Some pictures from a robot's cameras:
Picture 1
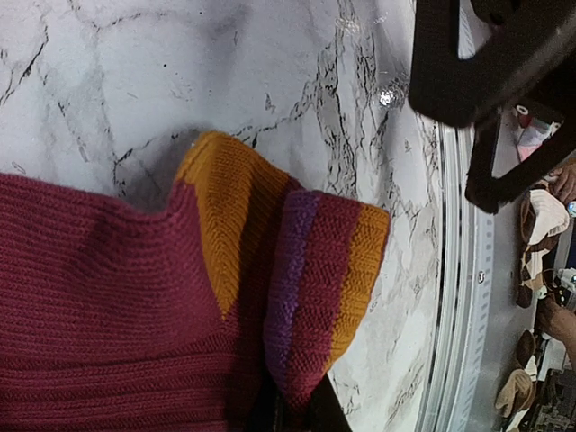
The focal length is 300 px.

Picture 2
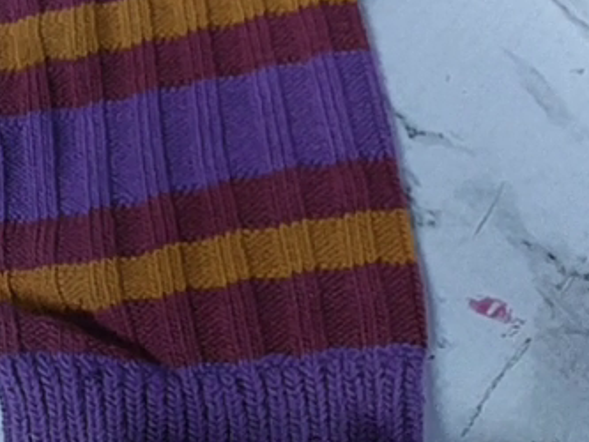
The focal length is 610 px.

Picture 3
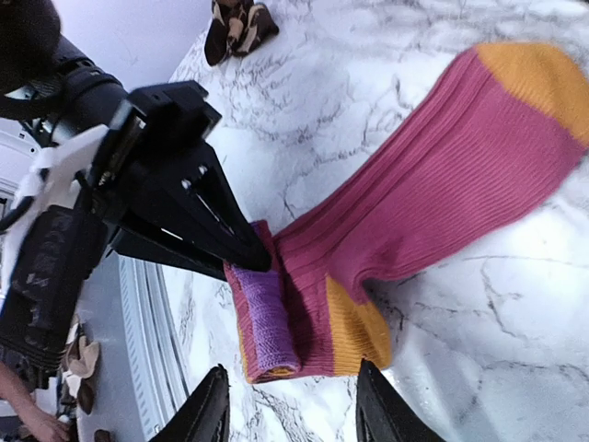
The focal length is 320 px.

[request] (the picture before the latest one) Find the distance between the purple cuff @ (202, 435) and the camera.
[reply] I'd say 10.8 cm.
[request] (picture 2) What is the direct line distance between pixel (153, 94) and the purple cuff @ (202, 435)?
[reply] Somewhere around 6.7 cm.
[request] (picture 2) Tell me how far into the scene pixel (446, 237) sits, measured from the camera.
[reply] 11.9 cm, roughly.
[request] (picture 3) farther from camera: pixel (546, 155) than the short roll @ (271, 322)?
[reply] No.
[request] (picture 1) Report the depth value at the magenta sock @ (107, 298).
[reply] Roughly 5.7 cm from the viewpoint.
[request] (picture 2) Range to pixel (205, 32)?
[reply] Roughly 11.8 cm.
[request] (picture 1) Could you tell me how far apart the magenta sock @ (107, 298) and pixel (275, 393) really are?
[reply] The distance is about 5.1 cm.
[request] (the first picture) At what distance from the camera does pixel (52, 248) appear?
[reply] Pixel (52, 248) sits about 5.0 cm away.
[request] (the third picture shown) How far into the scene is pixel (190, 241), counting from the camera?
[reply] I'd say 14.7 cm.
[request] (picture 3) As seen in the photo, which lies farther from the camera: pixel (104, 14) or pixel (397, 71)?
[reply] Pixel (104, 14), it's more distant.
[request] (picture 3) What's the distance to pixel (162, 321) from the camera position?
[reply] It's about 28.2 cm away.
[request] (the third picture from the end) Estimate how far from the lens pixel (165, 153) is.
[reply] Roughly 7.7 cm.
